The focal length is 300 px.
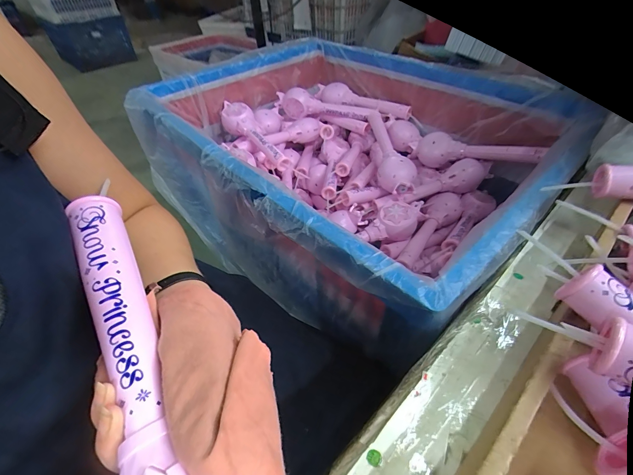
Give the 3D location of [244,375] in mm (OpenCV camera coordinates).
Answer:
(-43, 82, 181)

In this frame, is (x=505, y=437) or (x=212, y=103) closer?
(x=505, y=437)

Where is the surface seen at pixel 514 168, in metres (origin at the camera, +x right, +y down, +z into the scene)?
(0.456, -0.159, 0.700)

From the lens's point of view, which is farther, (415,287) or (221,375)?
(415,287)

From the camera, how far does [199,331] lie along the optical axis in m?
0.19

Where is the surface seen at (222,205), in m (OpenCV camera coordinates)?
(-0.159, -0.053, 0.513)

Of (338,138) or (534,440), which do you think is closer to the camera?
(534,440)

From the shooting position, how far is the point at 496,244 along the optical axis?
12.96 inches

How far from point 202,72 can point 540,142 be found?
820mm

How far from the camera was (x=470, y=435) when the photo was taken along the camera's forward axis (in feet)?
0.76

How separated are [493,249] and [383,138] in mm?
556

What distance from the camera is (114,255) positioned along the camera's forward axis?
0.689 feet

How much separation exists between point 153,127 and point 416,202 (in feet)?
1.93

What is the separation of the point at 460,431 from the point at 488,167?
66.8 cm

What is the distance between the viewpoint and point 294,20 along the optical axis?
5.361ft

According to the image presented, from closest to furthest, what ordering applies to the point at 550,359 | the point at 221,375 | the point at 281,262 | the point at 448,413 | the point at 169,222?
the point at 221,375, the point at 550,359, the point at 448,413, the point at 169,222, the point at 281,262

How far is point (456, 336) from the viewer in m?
0.29

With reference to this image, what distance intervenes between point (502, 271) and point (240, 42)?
228.1cm

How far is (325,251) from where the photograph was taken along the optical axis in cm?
34.7

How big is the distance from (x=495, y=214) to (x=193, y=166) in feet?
1.83

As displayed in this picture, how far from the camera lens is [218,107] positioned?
83.0cm

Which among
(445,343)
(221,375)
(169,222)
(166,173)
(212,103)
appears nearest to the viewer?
(221,375)

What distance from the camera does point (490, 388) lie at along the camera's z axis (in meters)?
0.26
